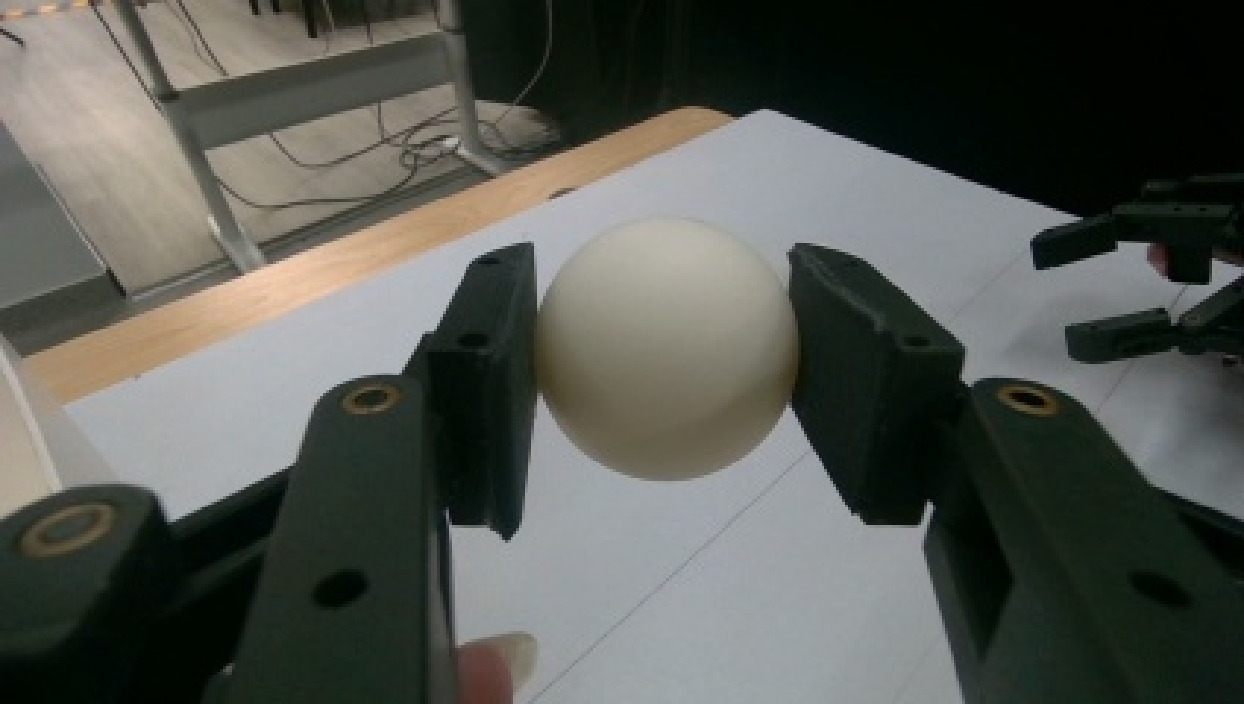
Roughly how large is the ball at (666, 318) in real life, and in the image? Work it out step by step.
Actual size ≈ 4.5 cm
Opposite edges: (666, 218), (666, 479)
Size in pixels = 479 - 218 = 261 px
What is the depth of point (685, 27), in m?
1.503
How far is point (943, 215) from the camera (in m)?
0.509
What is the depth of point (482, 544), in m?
0.284
